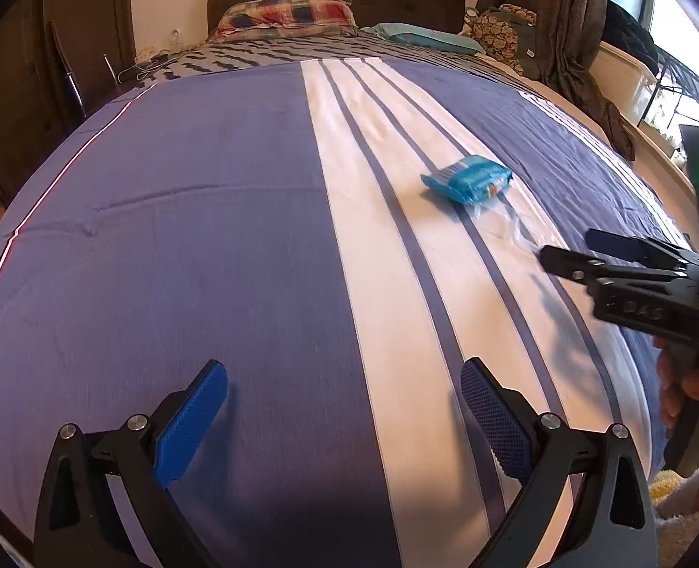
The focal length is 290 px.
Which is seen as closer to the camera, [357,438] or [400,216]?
[357,438]

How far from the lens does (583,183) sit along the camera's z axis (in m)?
0.285

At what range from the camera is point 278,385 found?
0.125 metres

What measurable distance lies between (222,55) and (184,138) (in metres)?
0.776

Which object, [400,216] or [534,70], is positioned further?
[534,70]

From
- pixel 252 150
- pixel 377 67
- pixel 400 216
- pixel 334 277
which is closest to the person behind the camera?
pixel 334 277

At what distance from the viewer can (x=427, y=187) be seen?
0.224 m

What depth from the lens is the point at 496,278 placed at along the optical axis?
17.2 centimetres

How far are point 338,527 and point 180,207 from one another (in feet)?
0.757

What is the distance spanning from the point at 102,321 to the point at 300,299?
0.435 ft

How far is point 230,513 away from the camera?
8.7 cm

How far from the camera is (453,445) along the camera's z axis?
11.2cm

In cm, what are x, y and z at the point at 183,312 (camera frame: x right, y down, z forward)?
(-9.3, 1.6, 14.2)

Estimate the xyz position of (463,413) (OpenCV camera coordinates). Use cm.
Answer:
(5.5, 6.3, 12.1)

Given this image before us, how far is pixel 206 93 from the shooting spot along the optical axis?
0.377m

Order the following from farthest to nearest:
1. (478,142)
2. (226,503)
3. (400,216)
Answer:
(478,142) > (400,216) > (226,503)

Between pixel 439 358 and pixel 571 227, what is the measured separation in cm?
20.9

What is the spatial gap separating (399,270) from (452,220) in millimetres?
69

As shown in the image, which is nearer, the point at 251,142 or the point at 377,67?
the point at 251,142

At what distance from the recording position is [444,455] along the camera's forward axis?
0.109 metres

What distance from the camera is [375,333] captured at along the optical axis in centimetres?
14.5

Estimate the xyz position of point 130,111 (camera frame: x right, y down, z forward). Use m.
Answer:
(-0.418, -0.329, 0.354)

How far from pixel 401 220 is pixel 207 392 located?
0.535 ft
